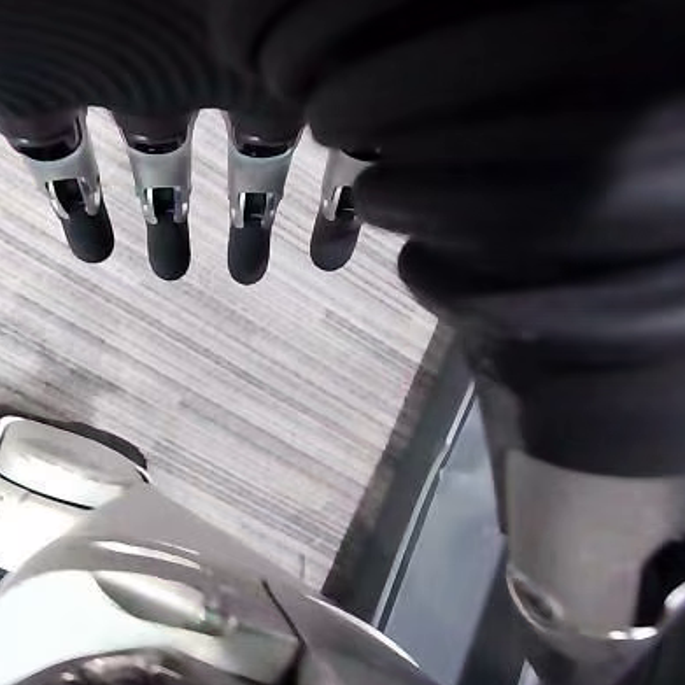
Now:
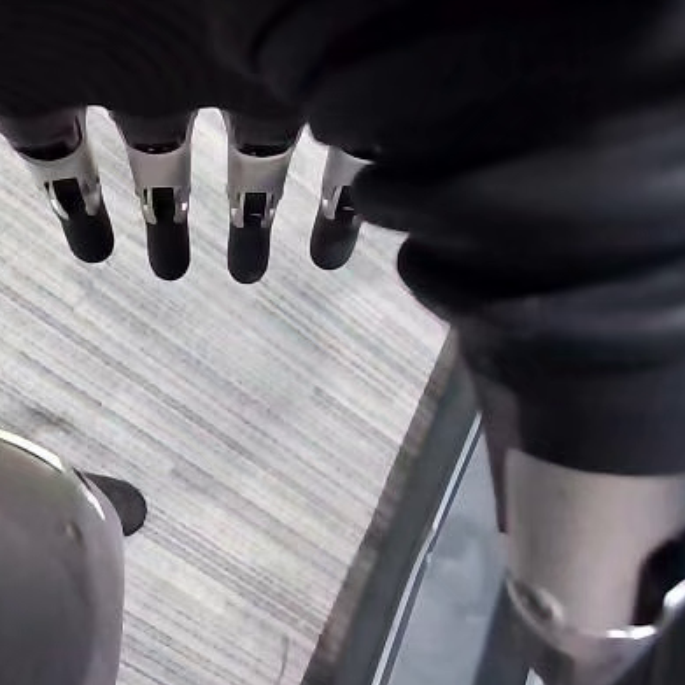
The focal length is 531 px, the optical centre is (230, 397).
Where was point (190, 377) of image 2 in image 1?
[192, 308]
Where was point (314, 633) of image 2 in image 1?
[331, 550]
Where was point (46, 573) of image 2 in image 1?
moved
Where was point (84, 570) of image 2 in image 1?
moved
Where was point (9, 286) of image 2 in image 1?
[2, 228]
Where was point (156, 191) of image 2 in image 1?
on the gripper
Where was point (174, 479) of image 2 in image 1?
[183, 410]
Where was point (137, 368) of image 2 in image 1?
[138, 303]
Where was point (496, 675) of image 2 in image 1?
hidden
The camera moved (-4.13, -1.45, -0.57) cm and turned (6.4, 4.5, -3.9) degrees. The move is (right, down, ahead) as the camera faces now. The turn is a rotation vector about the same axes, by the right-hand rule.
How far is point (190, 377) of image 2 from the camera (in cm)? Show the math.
In image 1: (192, 308)
Lens distortion: small
With the camera's turn undone = (192, 308) rotated by (-6.4, -4.5, 3.9) degrees = (155, 364)
Shift in x = 155 - 190 = -35 px
Pixels from centre = 155 - 230 = -75 px
Depth = (focal length * move right - pixels from centre * move ahead) / shift = (531 * (-4.13) - (-75) * (-0.57)) / (-35) = (-2193.03 - 42.75) / (-35) = -2235.78 / (-35) = 63.9 cm
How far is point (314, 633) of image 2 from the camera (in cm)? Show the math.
In image 1: (331, 550)
Lens distortion: small
With the camera's turn undone = (331, 550) rotated by (-6.4, -4.5, 3.9) degrees = (279, 620)
Shift in x = 279 - 314 = -35 px
Pixels from centre = 279 - 230 = 49 px
Depth = (focal length * move right - pixels from centre * move ahead) / shift = (531 * (-4.13) - 49 * (-0.57)) / (-35) = (-2193.03 - (-27.93)) / (-35) = -2165.1 / (-35) = 61.9 cm
